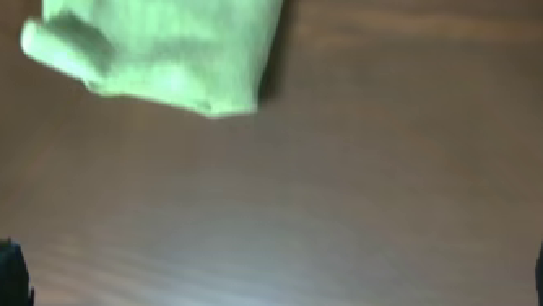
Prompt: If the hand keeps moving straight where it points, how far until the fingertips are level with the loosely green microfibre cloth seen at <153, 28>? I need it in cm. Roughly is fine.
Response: 25 cm

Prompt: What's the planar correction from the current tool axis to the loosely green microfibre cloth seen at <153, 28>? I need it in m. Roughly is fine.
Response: Left: 0.08 m and down: 0.04 m

